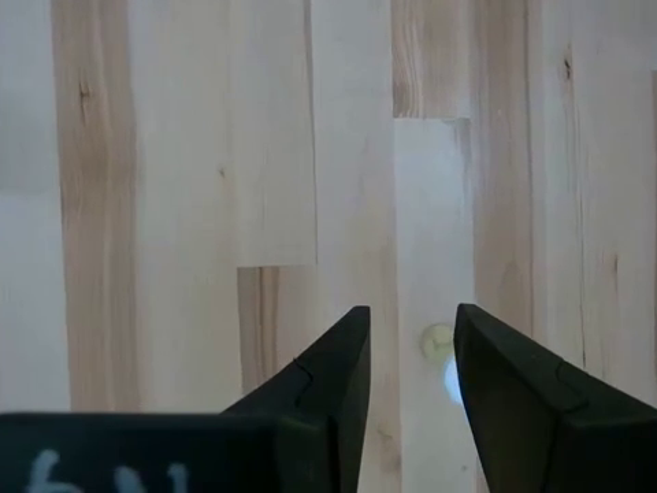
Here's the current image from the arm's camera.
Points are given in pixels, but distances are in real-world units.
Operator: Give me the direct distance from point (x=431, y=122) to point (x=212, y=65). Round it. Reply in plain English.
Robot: 5 inches or so.
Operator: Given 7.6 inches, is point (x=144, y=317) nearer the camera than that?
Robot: no
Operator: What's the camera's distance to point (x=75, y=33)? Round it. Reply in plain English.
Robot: Somewhere near 10 inches.
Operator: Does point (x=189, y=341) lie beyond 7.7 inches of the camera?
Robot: yes
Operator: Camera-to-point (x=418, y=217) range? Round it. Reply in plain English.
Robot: It's 10 inches away.
